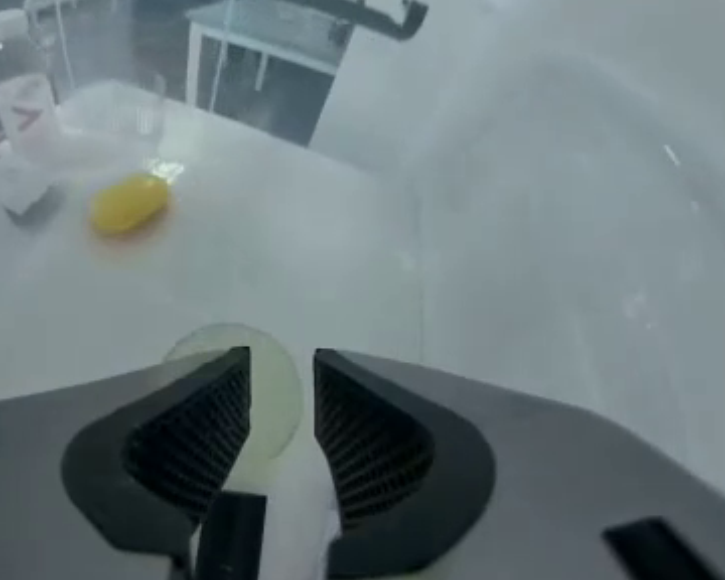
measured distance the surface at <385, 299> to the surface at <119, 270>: 323 millimeters
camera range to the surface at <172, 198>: 311 millimeters
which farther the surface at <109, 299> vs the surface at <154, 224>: The surface at <154, 224>
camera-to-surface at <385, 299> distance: 417 millimeters
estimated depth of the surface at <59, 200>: 228 millimeters
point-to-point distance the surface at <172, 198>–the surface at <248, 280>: 144 millimeters
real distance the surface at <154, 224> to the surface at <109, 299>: 102 millimeters
